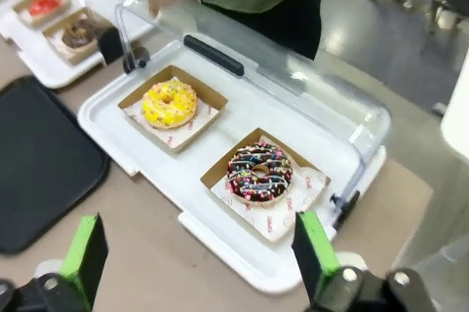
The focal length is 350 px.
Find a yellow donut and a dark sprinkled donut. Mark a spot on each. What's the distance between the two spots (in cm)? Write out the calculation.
Yellow donut: pixel (170, 104), depth ~ 56.9 cm
Dark sprinkled donut: pixel (258, 168), depth ~ 51.2 cm
Offset in the image plane ~ 16.7 cm
Depth offset = 56.9 - 51.2 = 5.7 cm
Distance = sqrt(offset in the image plane**2 + depth offset**2) = sqrt(16.7**2 + 5.7**2) = 17.6 cm
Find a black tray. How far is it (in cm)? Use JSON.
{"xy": [22, 160], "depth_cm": 55.0}
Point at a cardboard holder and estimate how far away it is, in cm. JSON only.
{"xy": [209, 97], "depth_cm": 59.7}
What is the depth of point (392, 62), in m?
1.91
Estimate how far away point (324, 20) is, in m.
2.19
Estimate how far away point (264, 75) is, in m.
0.40
